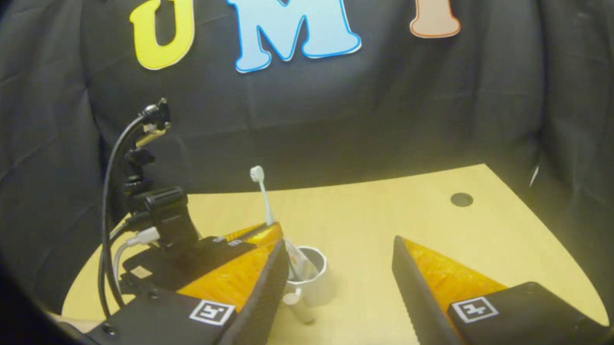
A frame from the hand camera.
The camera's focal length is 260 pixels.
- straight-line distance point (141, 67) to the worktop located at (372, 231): 90.9cm
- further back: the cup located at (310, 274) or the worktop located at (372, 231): The worktop
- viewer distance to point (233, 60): 60.7cm
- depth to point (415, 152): 64.6cm
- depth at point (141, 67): 65.2cm
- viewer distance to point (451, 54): 48.4cm
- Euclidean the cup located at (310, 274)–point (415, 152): 49.9cm
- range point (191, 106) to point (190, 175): 27.1cm
